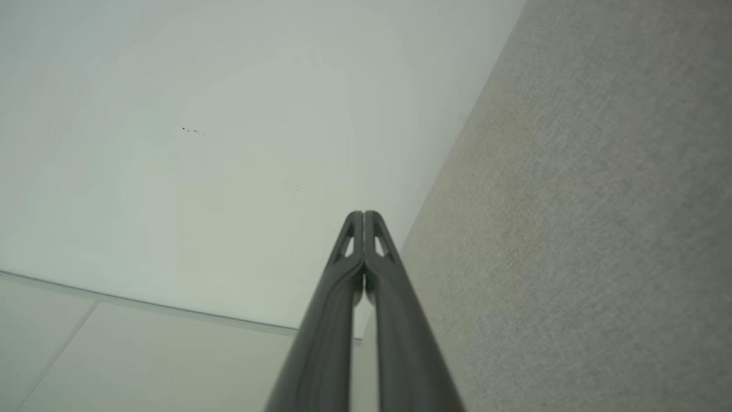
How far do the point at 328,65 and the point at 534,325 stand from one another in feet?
1.713

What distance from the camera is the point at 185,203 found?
75.8 centimetres

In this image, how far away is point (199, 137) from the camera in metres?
0.638

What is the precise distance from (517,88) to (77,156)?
38.02 inches

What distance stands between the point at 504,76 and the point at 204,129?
0.602m

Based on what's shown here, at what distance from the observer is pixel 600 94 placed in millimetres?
181

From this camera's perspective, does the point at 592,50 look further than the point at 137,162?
No

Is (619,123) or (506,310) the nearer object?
(619,123)

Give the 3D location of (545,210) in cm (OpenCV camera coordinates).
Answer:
(12.9, 0.3, 20.5)

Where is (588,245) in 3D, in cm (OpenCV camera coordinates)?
(13.2, 2.4, 16.8)

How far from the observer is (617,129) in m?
0.164

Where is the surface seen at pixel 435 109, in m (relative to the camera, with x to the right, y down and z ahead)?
(0.139, -0.194, 0.573)

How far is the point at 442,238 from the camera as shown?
0.365 m

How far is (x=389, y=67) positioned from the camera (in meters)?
0.532

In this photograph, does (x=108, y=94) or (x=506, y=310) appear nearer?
(x=506, y=310)

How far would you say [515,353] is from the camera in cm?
20.5

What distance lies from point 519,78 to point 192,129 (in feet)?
2.113

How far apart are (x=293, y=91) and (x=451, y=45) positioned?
0.309 m

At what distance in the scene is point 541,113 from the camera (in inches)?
9.16

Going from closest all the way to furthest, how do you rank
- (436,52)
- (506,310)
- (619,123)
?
(619,123), (506,310), (436,52)

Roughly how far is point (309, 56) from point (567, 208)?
50.3cm

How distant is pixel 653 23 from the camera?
0.153m

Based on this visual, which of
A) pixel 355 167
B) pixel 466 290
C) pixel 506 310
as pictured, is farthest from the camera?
pixel 355 167
